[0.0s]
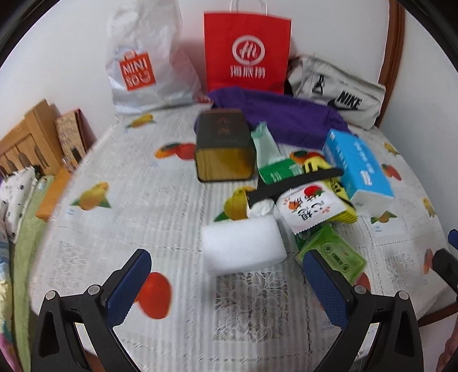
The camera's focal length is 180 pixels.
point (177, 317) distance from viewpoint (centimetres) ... 14.2
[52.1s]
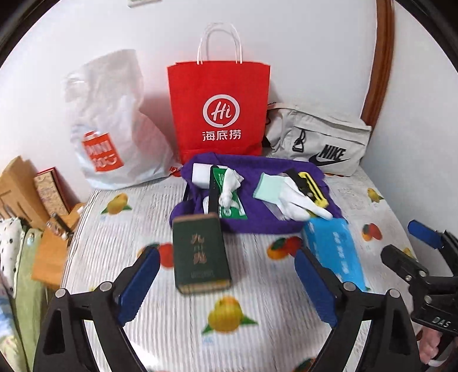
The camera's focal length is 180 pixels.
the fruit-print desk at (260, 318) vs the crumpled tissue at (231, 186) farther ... crumpled tissue
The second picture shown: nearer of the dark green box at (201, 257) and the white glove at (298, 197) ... dark green box
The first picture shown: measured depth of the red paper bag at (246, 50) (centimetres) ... 38.1
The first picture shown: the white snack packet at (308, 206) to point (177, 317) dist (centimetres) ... 17.7
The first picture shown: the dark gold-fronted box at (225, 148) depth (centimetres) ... 22.5
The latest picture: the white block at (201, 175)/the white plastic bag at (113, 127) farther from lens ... white block
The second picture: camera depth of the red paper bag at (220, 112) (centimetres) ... 40.0
